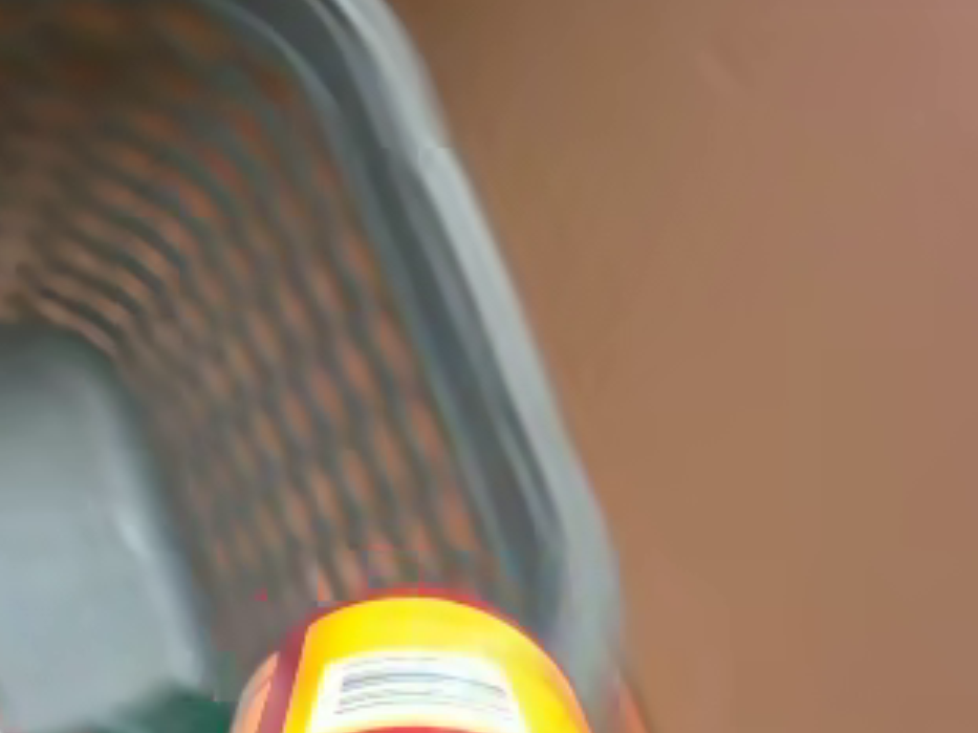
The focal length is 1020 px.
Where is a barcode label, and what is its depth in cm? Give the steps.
Location: (388, 687)
Edges: (319, 696), (514, 696)
Span in the image = 514 - 319 = 195 px
Real span ≈ 1.8 cm
Distance = focal length · real span / span in the image = 1020 · 1.8 / 195 = 9.4 cm
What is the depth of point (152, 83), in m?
0.376
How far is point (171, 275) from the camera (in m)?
0.452
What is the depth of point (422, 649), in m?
0.103
